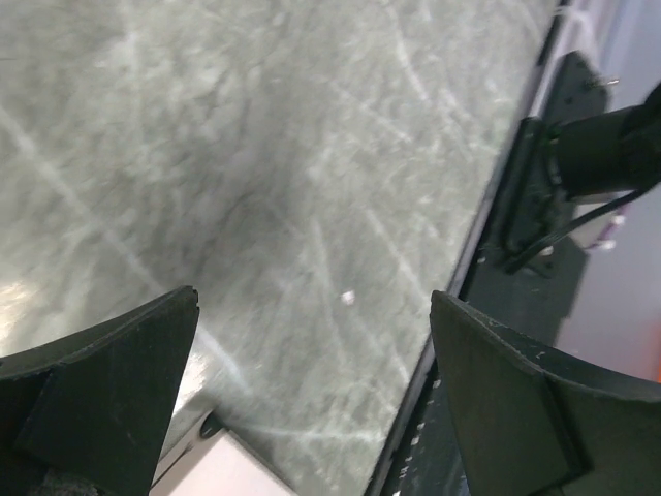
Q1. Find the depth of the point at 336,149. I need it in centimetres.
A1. The distance from the camera to the point at 336,149 is 25.3cm.

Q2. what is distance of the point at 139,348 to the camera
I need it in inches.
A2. The z-distance from the camera to the point at 139,348 is 4.1in.

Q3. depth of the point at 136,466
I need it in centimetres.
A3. The point at 136,466 is at a depth of 10.4cm.

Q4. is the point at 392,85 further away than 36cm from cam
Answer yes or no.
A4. no

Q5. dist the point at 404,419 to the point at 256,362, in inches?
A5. distance from the point at 404,419 to the point at 256,362 is roughly 4.7in

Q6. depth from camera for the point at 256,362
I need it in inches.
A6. The point at 256,362 sits 9.0in from the camera.

